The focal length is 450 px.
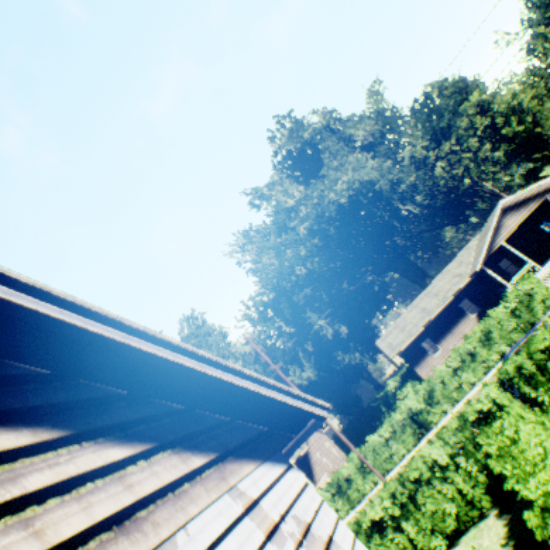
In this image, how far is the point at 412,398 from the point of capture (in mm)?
30217

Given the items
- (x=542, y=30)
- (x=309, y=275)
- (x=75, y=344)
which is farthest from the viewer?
(x=542, y=30)

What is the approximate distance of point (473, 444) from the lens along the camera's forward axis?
13919 millimetres

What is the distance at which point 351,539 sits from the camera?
208 inches

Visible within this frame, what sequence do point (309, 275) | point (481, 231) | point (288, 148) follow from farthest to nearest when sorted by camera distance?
point (288, 148)
point (309, 275)
point (481, 231)

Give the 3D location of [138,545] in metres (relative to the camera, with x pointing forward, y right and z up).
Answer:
(2.68, -0.82, -1.58)

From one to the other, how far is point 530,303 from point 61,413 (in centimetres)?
3136

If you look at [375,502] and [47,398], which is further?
[375,502]

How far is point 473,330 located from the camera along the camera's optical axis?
99.4ft

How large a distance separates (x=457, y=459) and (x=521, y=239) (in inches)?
1422

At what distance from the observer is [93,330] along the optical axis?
3152 millimetres

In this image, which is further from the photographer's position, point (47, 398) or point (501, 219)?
point (501, 219)

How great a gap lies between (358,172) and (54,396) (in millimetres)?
57059

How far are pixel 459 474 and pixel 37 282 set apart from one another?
15.0 meters

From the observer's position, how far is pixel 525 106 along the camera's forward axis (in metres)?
63.6

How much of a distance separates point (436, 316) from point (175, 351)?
4416 cm

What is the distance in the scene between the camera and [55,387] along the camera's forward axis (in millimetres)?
3192

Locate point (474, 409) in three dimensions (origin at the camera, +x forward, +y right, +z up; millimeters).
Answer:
(14130, 5526, -3772)

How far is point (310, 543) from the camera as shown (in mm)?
4439

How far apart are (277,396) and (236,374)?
0.83m

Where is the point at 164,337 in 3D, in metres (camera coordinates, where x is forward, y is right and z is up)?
(3.88, -0.98, -0.54)

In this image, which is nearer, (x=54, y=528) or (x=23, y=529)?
(x=23, y=529)

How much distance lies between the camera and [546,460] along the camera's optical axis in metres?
6.66
